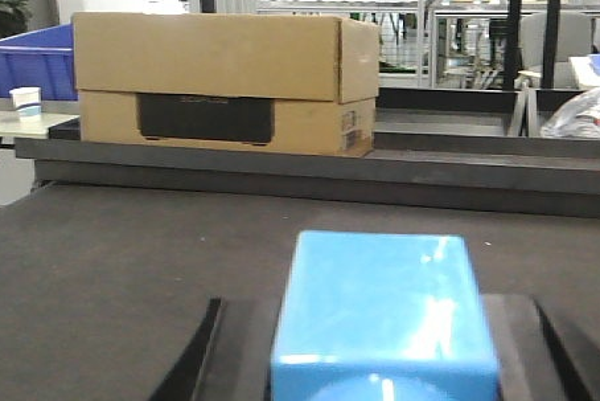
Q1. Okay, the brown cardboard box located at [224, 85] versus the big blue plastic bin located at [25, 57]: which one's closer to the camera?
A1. the brown cardboard box

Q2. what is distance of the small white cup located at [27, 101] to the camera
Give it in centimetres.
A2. 166.7 cm

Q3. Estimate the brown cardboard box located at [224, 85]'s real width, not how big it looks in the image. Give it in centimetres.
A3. 21.1 cm

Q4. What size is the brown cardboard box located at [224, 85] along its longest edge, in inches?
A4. 19.7 in

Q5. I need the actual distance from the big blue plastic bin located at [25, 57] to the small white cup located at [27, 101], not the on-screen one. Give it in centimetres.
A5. 14.2 cm

